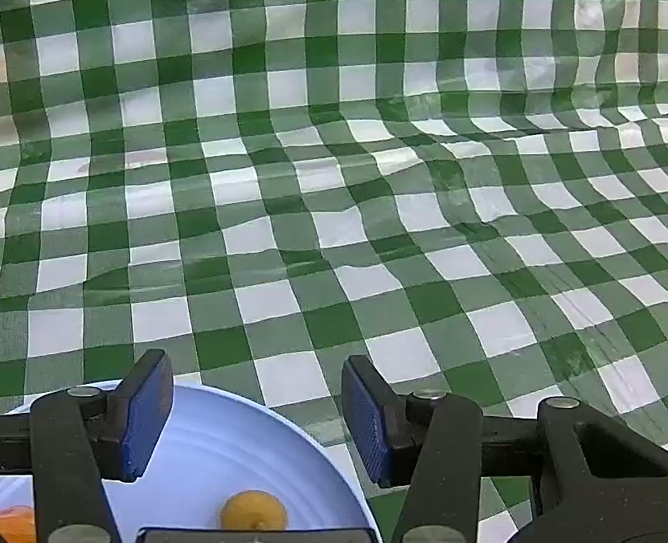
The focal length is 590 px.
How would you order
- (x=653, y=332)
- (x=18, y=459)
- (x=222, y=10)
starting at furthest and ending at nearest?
(x=222, y=10)
(x=653, y=332)
(x=18, y=459)

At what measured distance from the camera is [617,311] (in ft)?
1.11

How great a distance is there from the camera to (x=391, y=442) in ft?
0.32

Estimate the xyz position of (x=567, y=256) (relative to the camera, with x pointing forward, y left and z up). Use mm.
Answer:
(382, -157, 8)

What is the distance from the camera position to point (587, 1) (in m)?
0.50

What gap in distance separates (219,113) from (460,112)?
0.21 m

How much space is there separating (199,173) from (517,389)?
0.861ft

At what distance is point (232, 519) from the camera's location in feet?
0.72

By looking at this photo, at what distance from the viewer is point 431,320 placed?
33.1 cm

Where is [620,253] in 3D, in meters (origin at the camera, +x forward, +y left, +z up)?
(0.390, -0.203, 0.009)

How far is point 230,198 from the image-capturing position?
403 millimetres

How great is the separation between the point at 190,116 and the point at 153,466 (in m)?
0.30

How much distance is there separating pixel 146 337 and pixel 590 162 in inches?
14.99

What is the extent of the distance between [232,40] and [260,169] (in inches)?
4.35

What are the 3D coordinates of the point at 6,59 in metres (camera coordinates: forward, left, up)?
(0.391, 0.248, 0.161)

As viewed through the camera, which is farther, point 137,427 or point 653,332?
point 653,332

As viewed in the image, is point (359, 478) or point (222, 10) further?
point (222, 10)

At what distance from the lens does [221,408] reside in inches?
10.16

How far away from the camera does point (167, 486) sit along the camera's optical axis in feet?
0.80

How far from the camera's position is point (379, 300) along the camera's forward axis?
0.34m

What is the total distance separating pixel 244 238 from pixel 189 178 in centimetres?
7.4

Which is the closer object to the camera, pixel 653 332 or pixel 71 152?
pixel 653 332

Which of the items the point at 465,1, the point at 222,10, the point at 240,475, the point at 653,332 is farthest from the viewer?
the point at 465,1
